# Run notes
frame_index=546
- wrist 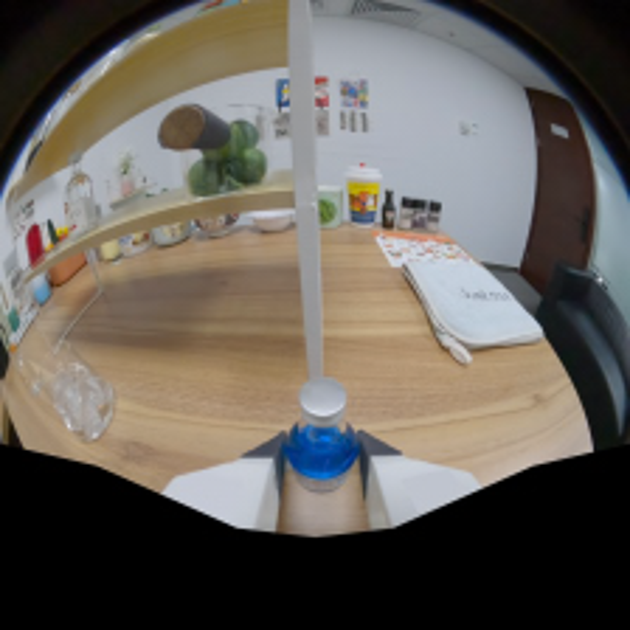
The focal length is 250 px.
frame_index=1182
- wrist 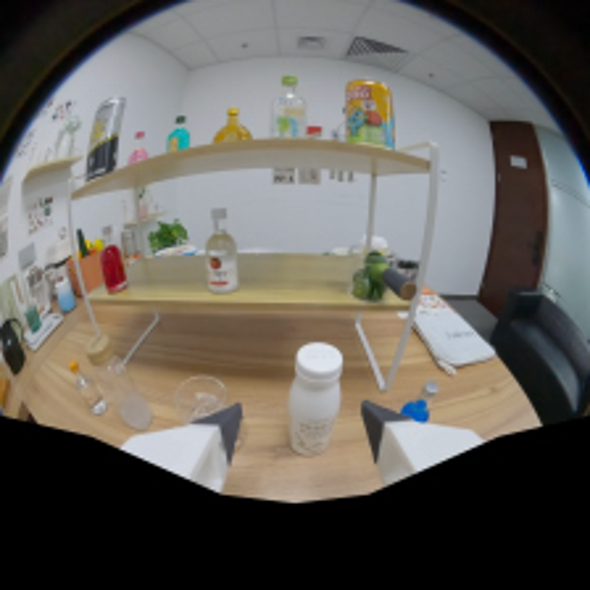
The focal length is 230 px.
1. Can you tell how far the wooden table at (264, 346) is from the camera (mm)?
432 mm
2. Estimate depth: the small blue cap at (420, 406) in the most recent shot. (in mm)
223 mm
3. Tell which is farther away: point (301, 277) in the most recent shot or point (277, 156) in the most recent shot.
point (301, 277) in the most recent shot
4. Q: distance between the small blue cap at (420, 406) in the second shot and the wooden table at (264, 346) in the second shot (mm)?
297 mm
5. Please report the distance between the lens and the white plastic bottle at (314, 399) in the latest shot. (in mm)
175 mm
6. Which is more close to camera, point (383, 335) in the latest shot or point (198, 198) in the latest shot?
point (383, 335) in the latest shot
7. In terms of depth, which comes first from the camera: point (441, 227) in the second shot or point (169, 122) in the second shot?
point (169, 122) in the second shot
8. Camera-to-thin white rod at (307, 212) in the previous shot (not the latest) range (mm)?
121 mm
